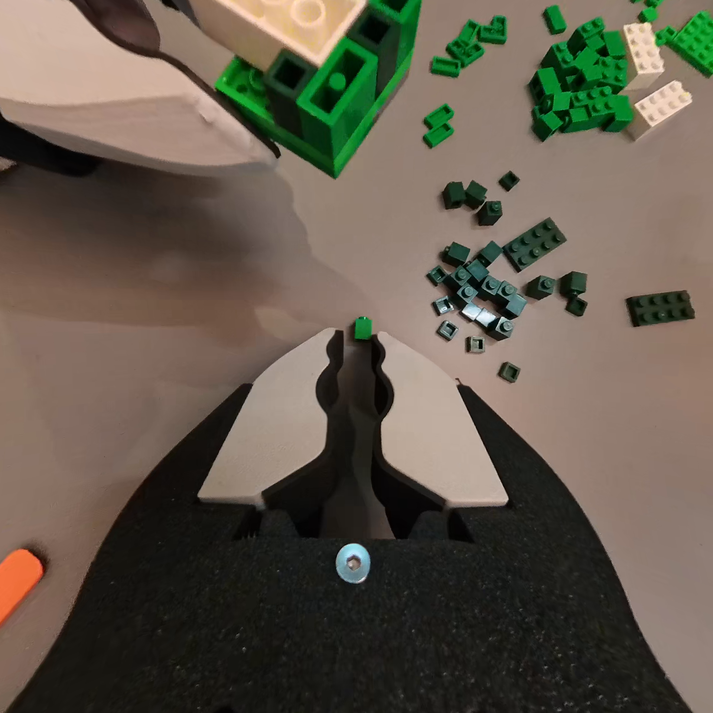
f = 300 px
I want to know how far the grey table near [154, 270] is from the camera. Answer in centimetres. 14.5 cm
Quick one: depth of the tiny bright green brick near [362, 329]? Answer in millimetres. 140 mm
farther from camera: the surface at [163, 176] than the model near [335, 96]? yes
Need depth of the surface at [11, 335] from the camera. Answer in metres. 0.136 m
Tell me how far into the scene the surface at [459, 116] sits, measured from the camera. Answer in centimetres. 16.8 cm
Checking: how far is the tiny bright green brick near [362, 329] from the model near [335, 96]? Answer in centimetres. 9.0 cm
